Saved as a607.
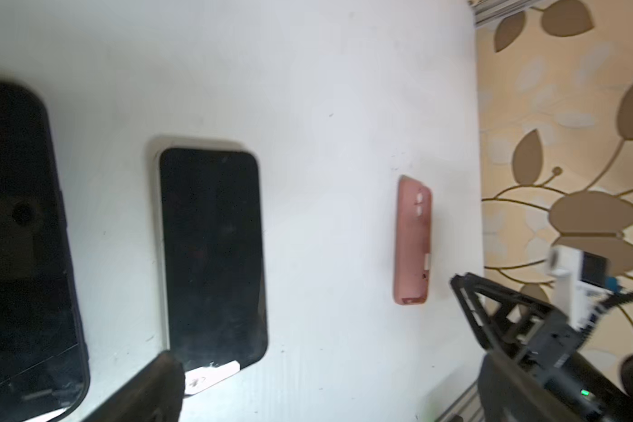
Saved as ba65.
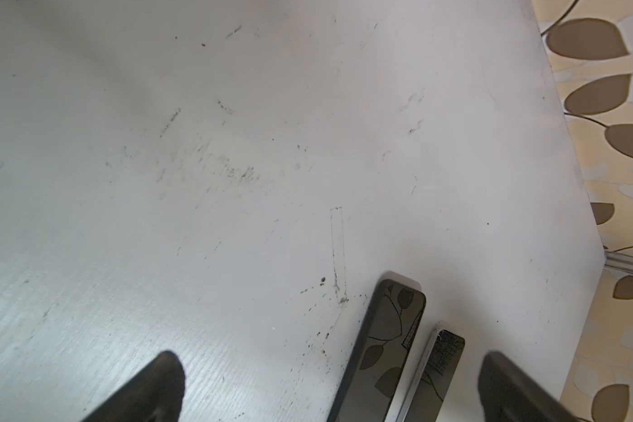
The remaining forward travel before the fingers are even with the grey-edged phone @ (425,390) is 16.7 cm.
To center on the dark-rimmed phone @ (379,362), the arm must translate right.
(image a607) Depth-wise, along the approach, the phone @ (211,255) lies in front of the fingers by 10.9 cm.
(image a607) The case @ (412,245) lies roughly 33.4 cm from the fingertips.
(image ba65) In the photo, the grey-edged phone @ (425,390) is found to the right of the gripper.
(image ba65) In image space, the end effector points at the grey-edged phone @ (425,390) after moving down.
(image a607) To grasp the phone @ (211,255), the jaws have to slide left.
